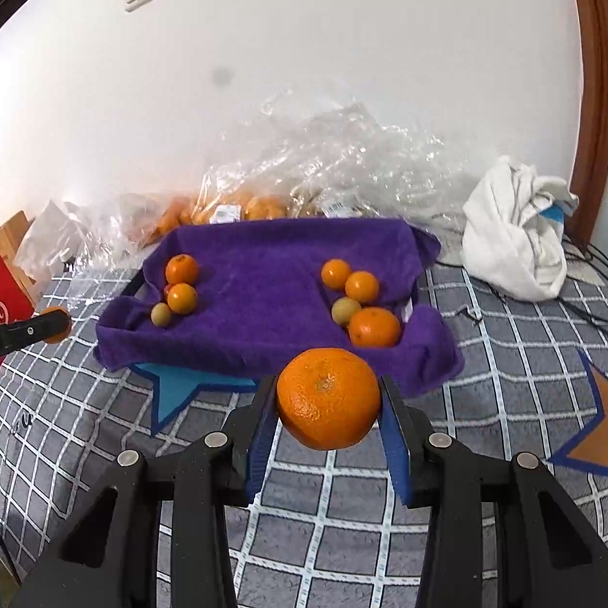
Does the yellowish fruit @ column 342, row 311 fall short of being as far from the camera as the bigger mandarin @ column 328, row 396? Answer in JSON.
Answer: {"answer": "no"}
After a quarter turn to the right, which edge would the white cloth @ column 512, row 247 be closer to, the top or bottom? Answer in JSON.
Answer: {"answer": "bottom"}
